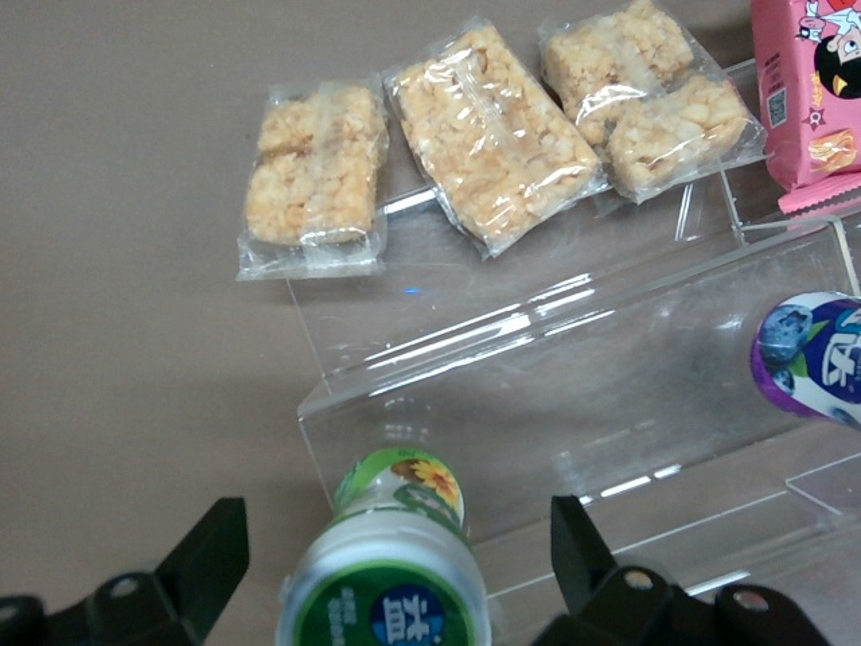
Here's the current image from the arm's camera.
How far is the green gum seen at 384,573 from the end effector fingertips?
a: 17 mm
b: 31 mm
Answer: b
